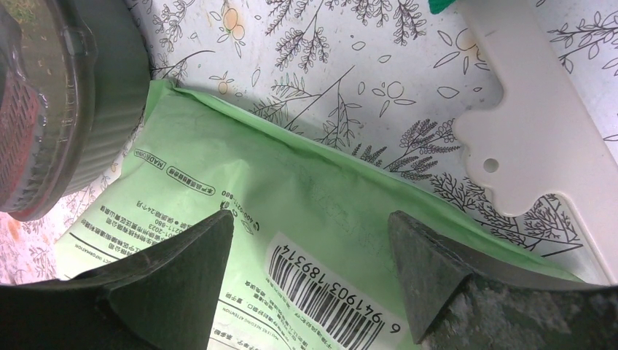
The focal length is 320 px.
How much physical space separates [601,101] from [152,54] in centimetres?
26.5

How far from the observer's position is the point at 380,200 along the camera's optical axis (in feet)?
0.51

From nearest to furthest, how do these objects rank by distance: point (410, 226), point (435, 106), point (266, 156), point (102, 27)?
point (410, 226), point (435, 106), point (266, 156), point (102, 27)

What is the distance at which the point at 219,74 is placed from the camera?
0.679 ft

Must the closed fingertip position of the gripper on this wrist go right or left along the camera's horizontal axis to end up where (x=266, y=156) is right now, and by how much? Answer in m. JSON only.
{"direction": "left", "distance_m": 0.024}

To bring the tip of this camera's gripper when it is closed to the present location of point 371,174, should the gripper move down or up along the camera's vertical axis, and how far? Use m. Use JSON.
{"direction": "up", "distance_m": 0.020}

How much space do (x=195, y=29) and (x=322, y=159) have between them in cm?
12.7

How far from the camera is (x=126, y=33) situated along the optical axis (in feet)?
0.71

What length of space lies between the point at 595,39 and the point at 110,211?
22.6cm

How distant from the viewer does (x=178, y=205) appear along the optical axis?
0.17m

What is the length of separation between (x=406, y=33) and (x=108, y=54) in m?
0.18

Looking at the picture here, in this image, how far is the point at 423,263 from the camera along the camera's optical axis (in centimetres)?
10.5

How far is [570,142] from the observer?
120mm

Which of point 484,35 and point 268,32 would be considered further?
point 268,32

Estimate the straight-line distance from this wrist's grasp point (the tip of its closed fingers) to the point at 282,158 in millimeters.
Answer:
40

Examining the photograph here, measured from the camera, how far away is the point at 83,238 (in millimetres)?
165

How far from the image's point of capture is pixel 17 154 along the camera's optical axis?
9.02 inches

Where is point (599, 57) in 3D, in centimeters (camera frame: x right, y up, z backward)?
(10.4, 4.4, -11.3)

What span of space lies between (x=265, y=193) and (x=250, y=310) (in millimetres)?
59

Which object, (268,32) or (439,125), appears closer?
(439,125)

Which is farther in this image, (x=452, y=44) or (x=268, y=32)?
(x=268, y=32)

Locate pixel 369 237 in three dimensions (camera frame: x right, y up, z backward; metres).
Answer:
(0.027, -0.028, -0.149)

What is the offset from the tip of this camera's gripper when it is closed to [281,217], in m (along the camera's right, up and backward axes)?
(-0.014, -0.001, -0.005)

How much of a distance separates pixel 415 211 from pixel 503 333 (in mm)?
93

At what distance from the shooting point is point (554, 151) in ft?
0.40

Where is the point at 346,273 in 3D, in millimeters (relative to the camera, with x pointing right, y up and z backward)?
(16, -43, -143)

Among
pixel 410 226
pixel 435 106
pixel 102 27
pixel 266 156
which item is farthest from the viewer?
pixel 102 27
